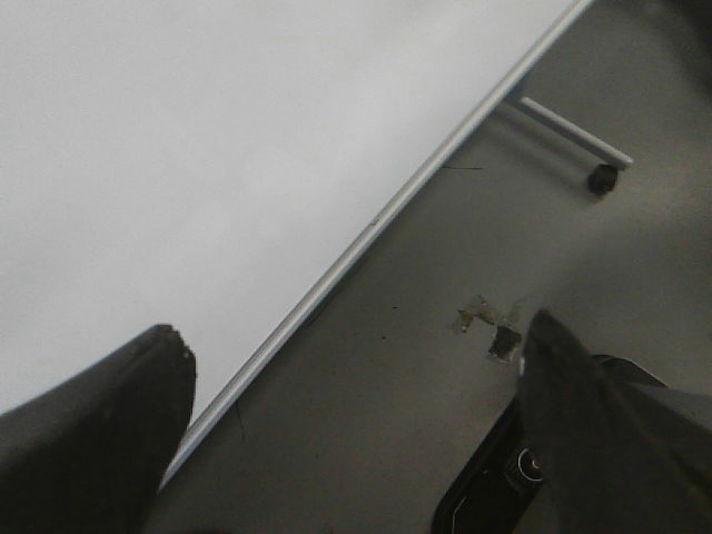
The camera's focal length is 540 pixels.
Give me the depth of the point at [53, 136].
roughly 298 mm
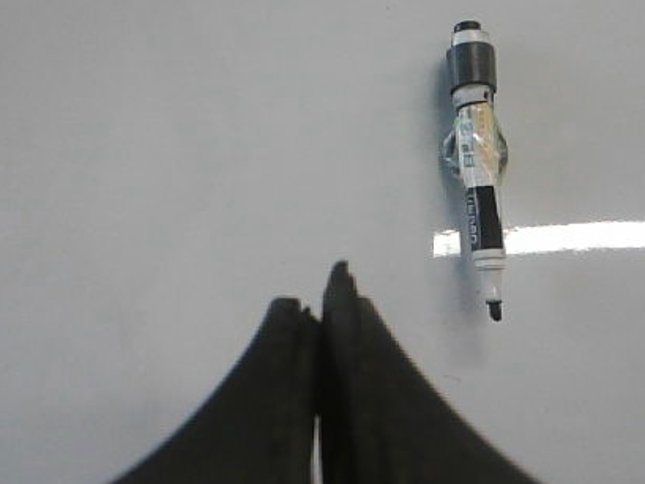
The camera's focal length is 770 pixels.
Give me the depth of the point at [554, 339].
roughly 359 mm
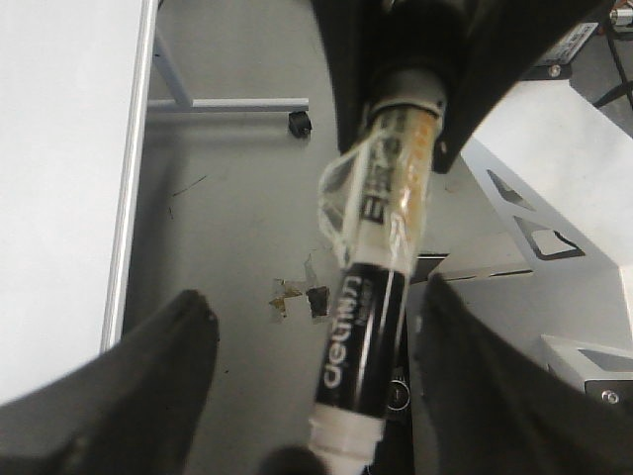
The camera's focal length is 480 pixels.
Give me the depth of the point at [355, 294].
roughly 98 mm
